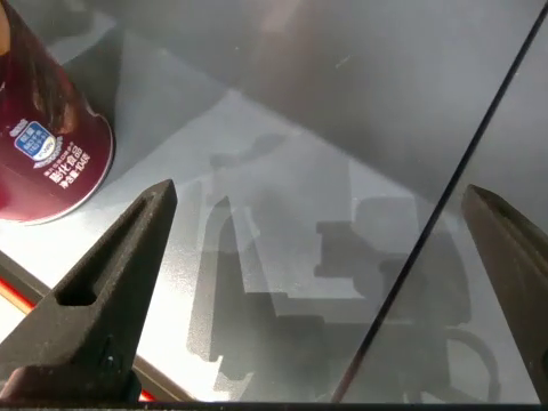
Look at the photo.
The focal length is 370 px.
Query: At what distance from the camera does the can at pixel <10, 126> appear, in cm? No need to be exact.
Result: The can at pixel <10, 126> sits about 13 cm away.
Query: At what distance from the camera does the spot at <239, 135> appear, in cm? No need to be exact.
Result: The spot at <239, 135> sits about 20 cm away.
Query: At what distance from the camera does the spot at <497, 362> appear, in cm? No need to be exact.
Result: The spot at <497, 362> sits about 16 cm away.
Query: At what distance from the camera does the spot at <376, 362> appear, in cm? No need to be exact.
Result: The spot at <376, 362> sits about 16 cm away.
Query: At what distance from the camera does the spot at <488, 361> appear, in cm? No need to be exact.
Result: The spot at <488, 361> sits about 16 cm away.
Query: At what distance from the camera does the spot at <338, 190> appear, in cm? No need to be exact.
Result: The spot at <338, 190> sits about 19 cm away.
